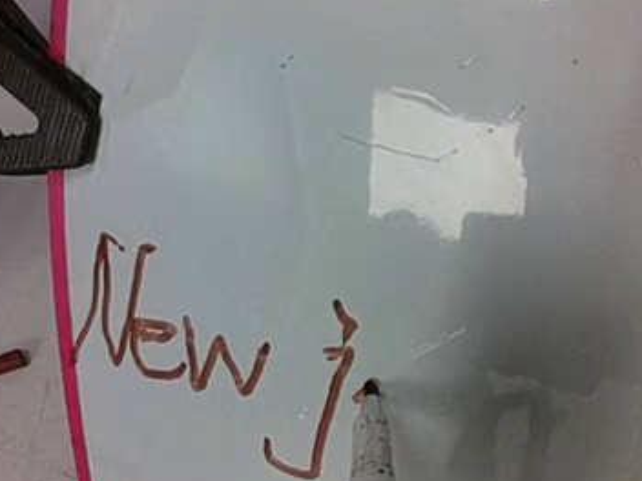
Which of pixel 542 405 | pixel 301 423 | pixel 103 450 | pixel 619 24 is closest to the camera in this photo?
pixel 619 24

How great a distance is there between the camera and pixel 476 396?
5.42 inches

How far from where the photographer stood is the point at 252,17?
5.36 inches

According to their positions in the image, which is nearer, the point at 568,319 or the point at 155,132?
the point at 568,319

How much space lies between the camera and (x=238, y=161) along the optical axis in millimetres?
146

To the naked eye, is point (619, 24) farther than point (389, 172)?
No

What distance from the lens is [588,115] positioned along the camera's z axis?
11.6cm

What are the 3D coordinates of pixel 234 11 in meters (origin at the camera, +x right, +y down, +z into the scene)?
(-0.020, -0.052, 0.137)

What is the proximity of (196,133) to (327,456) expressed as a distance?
0.09 meters

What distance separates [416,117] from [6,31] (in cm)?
11.3

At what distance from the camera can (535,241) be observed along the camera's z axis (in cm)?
12.5

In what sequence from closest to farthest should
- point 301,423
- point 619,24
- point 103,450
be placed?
point 619,24 < point 301,423 < point 103,450

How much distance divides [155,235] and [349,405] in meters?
0.07

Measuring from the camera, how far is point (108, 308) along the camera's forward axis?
0.17 m

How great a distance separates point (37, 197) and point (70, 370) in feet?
1.06

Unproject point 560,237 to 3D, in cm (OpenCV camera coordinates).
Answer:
(4.9, -0.1, 12.3)

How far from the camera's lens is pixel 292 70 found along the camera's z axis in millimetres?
136

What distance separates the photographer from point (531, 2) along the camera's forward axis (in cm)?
11.4

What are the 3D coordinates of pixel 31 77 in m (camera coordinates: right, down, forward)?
(-0.076, -0.043, 0.150)

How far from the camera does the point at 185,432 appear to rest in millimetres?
172

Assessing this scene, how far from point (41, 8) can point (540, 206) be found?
0.66 metres

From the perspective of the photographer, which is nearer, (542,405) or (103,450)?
(542,405)
